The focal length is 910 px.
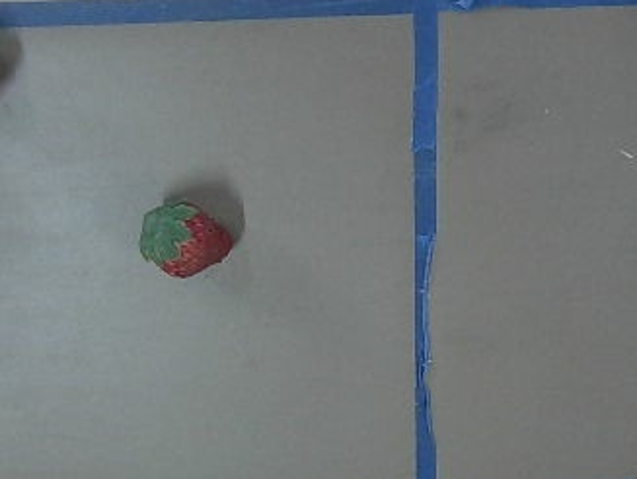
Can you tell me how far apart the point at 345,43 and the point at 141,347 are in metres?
0.164

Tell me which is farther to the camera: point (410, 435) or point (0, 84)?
point (410, 435)

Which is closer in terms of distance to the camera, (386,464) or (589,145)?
(589,145)

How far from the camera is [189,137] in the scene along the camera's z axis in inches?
15.14

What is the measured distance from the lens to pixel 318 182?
389 mm

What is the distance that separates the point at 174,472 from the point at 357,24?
225mm

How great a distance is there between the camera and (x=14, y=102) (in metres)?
0.381

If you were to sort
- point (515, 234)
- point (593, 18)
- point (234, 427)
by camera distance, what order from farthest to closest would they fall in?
point (234, 427) → point (515, 234) → point (593, 18)

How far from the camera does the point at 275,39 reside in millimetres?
371

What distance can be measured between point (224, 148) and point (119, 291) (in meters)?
0.080

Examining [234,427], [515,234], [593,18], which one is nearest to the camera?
[593,18]

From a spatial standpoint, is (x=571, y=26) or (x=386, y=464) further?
(x=386, y=464)

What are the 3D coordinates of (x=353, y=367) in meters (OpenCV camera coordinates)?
(0.016, 0.059, 0.416)

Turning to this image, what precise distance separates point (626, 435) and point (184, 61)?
26.7 cm

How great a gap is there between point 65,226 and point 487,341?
19.4 centimetres

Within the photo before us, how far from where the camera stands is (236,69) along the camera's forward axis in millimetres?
375

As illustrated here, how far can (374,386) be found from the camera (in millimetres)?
419

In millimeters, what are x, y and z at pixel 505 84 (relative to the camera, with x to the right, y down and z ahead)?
(78, -65, 375)

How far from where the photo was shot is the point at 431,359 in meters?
0.414

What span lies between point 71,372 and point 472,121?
0.697 ft

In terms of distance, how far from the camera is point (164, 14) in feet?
1.210

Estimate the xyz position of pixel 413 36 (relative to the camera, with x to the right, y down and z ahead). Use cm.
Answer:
(3.9, -8.3, 37.0)

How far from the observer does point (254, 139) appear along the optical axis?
1.261 ft
